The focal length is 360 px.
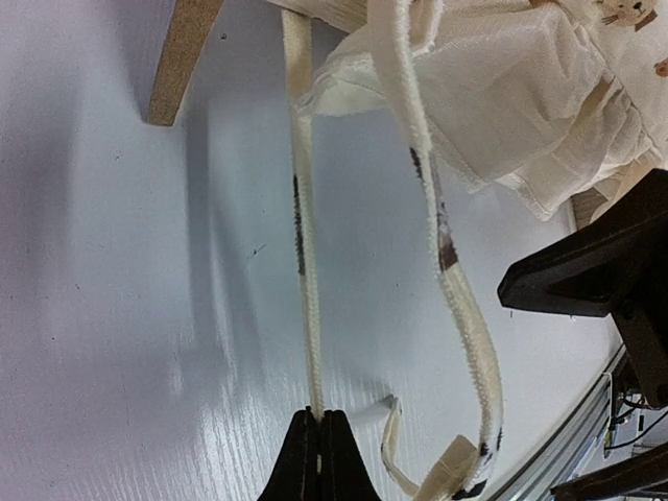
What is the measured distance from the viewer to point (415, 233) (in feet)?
0.693

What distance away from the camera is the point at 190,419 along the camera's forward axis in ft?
0.417

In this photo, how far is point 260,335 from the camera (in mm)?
150

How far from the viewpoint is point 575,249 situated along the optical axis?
87mm

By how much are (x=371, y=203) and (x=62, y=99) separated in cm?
16.6

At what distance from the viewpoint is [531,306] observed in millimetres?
107

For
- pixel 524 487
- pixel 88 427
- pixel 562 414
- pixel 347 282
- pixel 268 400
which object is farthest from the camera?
pixel 562 414

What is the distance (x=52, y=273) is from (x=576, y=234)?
0.599 ft

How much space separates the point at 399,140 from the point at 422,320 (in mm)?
114

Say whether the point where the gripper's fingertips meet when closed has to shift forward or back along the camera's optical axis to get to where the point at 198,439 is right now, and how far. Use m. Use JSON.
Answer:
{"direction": "forward", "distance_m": 0.033}

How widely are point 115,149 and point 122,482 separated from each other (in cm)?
13.8

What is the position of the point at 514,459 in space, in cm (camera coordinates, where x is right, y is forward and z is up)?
(16.6, 24.0, -18.7)

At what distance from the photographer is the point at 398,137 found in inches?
8.61

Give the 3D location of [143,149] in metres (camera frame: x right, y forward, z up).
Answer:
(-0.077, 0.136, 0.041)

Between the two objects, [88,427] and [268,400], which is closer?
[88,427]

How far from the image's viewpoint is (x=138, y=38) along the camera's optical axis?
0.139 metres

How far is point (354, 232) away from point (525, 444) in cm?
26.1

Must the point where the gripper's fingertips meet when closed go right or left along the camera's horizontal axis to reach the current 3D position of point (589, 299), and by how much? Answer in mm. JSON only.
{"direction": "right", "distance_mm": 105}

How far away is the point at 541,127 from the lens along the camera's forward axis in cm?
12.8

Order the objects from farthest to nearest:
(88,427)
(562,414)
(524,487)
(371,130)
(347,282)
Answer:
(562,414), (524,487), (371,130), (347,282), (88,427)

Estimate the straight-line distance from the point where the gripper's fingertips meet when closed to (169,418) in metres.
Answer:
0.071

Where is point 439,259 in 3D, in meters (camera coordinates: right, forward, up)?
(0.023, 0.067, -0.003)

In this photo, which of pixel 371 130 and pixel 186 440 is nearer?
pixel 186 440

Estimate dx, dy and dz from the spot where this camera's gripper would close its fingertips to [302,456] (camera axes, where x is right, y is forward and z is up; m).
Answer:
(-0.004, -0.024, 0.006)

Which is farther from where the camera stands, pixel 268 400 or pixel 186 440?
pixel 268 400

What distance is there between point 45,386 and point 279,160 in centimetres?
14.6

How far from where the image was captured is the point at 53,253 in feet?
0.361
